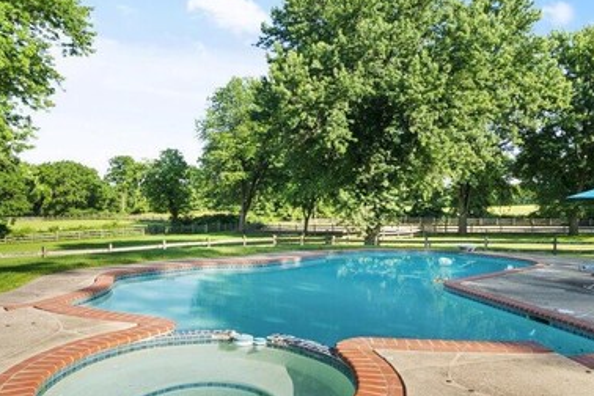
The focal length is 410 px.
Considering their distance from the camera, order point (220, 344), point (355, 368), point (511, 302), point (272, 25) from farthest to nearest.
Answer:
point (272, 25) > point (511, 302) > point (220, 344) > point (355, 368)

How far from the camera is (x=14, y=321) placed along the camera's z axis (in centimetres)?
711

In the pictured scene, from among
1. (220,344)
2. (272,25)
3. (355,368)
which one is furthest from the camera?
(272,25)

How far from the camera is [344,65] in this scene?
20.7 m

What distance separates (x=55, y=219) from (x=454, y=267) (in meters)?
55.7

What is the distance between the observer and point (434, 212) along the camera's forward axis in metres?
52.6

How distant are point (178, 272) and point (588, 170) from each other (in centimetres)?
3259

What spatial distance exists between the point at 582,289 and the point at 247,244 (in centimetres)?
1909

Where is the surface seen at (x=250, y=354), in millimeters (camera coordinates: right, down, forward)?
(-791, 2675, 6938)

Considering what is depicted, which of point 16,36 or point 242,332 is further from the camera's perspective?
point 16,36

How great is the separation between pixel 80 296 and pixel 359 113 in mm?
16173

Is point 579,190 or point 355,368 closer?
point 355,368

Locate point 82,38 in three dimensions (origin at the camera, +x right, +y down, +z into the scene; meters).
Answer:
(-8.86, -6.54, 17.34)

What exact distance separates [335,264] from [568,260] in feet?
31.7

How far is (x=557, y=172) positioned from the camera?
110 ft

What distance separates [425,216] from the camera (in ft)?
174

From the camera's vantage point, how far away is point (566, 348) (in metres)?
7.01

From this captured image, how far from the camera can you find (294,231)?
45653mm

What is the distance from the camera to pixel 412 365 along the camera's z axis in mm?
5179

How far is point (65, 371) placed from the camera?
207 inches

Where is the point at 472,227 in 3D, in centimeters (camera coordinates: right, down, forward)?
(2009, 345, 4776)

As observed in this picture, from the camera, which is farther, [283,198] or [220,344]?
[283,198]

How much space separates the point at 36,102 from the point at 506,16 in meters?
25.6
